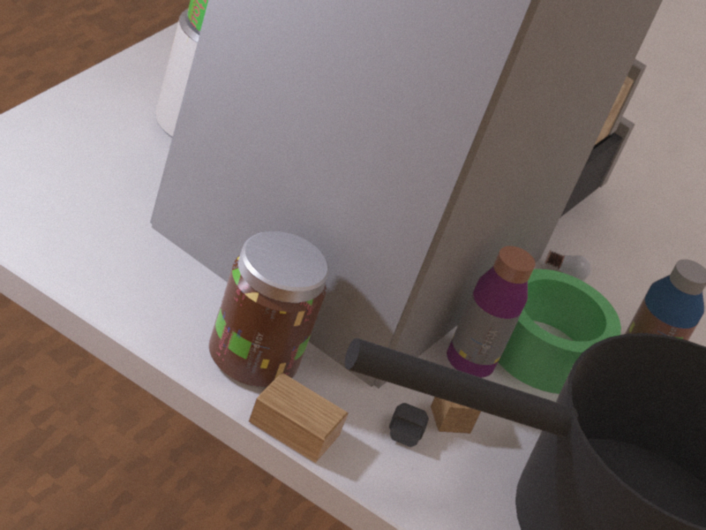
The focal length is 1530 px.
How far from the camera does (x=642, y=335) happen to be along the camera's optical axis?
1162 millimetres

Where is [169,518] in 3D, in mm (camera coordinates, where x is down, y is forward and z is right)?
(325, 1961, -234)

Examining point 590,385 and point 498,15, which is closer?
point 498,15

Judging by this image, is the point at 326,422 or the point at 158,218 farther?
the point at 158,218

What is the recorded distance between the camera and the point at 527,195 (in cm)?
124.0

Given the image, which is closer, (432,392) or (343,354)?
(432,392)

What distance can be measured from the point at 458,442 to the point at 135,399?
998 millimetres

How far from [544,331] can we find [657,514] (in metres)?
0.254

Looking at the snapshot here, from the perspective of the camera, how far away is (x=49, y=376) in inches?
82.37

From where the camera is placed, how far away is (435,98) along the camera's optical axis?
106.3 cm

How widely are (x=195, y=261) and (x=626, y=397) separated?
0.365m

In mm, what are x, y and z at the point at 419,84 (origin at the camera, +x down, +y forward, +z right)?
(-125, 1066, 46)

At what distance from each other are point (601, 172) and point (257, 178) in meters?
0.431

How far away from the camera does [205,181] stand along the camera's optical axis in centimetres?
122.1

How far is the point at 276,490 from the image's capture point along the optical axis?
205.2cm

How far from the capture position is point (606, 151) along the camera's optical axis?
4.758ft

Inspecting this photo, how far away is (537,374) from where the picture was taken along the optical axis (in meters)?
1.253
